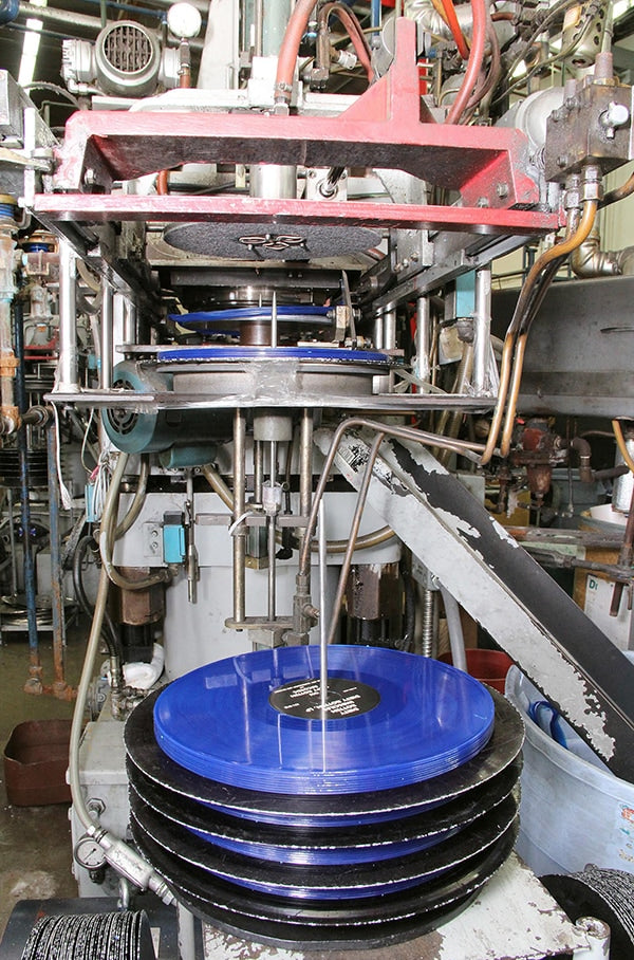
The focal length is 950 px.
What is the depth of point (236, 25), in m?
1.281
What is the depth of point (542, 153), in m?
0.920
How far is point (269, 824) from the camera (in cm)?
77.5
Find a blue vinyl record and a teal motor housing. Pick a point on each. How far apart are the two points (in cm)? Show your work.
Blue vinyl record: pixel (313, 741), depth ≈ 83.0 cm
Teal motor housing: pixel (163, 420), depth ≈ 127.6 cm
Gap in the image plane ≈ 36.9 cm
Depth gap = 127.6 − 83.0 = 44.6 cm
Total distance = √(gap in the image plane² + depth gap²) = √(36.9² + 44.6²) = 57.9 cm
